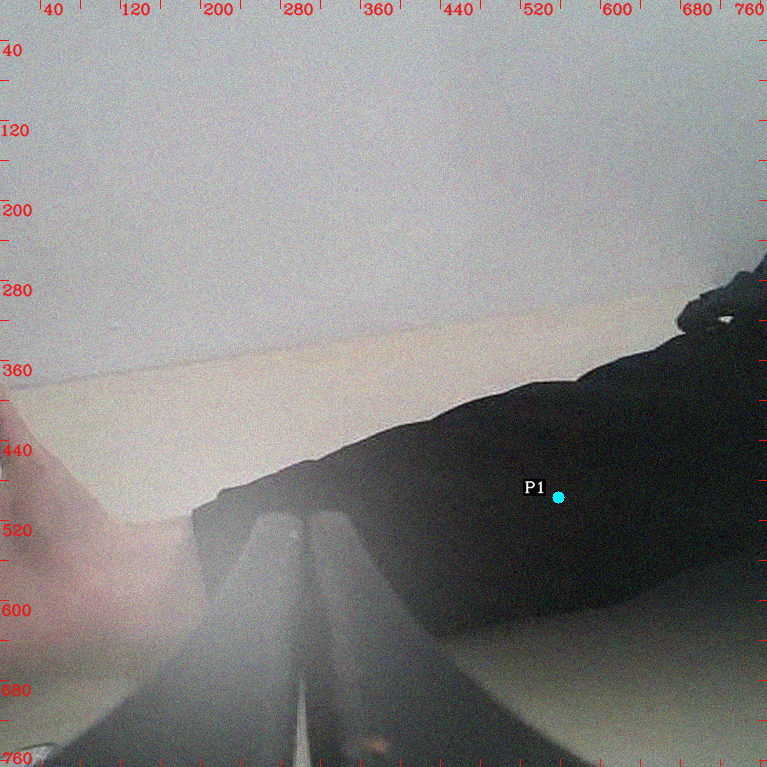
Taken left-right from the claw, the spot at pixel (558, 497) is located 107 millimetres right.
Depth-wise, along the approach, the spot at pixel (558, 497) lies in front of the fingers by 183 millimetres.
